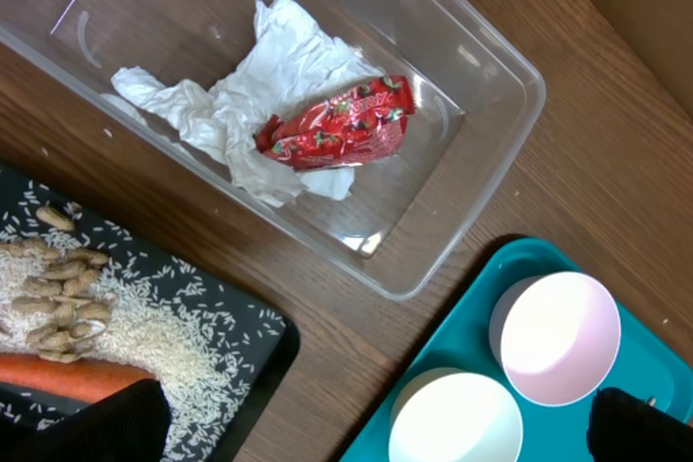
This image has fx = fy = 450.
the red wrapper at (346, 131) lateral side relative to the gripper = left
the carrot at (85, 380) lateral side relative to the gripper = left
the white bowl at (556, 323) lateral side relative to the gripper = right
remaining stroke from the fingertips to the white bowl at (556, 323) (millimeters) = 274
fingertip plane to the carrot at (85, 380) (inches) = 6.9
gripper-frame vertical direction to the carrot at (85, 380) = down
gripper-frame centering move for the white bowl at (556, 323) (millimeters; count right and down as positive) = [166, 176]
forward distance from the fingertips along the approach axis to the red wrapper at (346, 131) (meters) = 0.243
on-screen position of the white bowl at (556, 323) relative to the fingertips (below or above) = above
